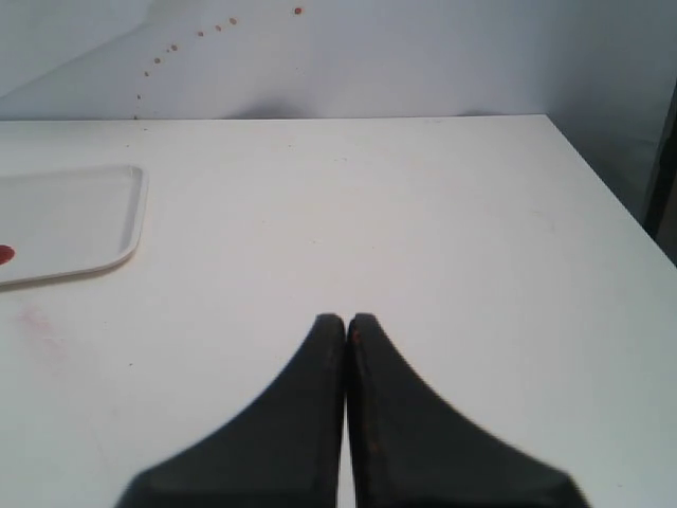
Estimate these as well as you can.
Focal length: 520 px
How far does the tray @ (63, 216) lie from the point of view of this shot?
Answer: 0.507 m
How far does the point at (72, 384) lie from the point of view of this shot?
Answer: 0.337 m
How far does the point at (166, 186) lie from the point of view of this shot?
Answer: 0.559 m
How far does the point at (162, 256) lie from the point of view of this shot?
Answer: 0.452 m
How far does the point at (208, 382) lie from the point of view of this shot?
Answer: 0.336 m
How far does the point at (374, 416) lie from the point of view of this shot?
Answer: 0.074 m
